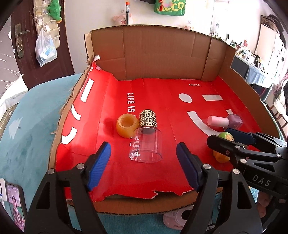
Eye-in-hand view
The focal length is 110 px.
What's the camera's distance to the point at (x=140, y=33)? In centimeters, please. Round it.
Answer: The camera is 18 centimeters from the point at (x=140, y=33).
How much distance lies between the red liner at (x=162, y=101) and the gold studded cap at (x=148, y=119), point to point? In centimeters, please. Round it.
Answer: Straight line: 7 centimeters.
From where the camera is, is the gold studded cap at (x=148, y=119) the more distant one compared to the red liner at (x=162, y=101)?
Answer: No
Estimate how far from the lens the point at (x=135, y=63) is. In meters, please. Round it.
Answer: It's about 0.24 meters away.
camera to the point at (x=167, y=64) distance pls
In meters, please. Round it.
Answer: About 0.25 meters from the camera.
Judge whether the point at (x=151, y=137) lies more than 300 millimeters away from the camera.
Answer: No
